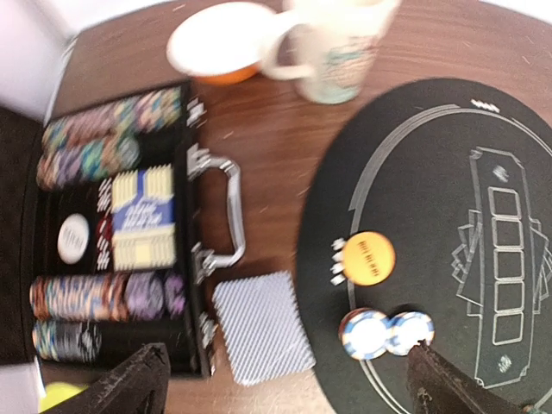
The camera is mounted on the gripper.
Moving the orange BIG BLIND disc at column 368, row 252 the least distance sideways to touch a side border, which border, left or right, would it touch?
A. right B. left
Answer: A
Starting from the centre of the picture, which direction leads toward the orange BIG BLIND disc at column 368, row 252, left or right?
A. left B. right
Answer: B
